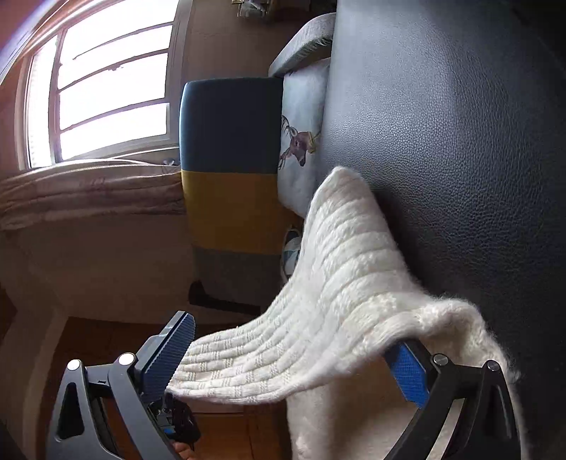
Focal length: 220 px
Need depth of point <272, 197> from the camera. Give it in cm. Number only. 84
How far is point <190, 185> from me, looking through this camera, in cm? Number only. 84
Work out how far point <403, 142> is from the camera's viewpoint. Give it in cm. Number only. 12
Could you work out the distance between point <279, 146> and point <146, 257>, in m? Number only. 1.08
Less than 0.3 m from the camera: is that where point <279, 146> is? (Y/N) N
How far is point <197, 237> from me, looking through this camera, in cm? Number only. 99
